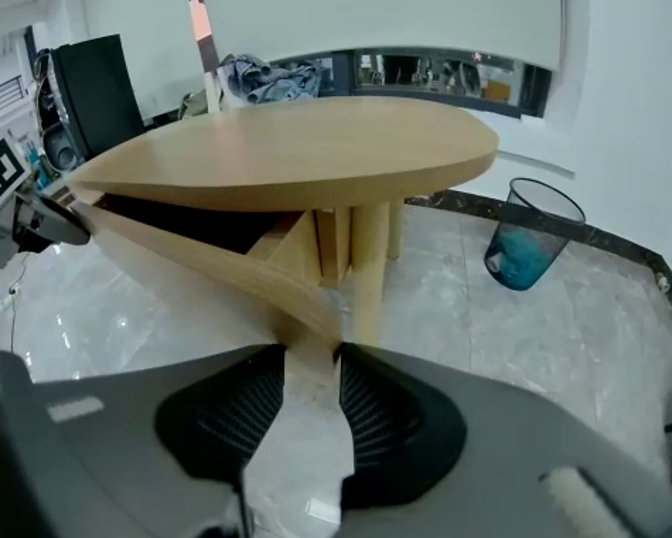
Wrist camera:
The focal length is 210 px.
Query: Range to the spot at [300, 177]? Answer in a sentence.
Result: I'd say 9.2 centimeters.
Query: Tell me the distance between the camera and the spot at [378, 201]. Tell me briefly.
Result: 9.9 centimeters from the camera.
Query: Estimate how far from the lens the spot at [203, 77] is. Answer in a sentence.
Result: I'd say 79.5 centimeters.
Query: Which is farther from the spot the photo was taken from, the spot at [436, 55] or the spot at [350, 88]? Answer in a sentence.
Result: My answer is the spot at [350, 88].
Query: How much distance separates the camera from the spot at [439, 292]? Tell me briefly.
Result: Depth: 57.4 centimeters.
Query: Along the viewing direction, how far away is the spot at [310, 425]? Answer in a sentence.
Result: It's about 37.6 centimeters away.
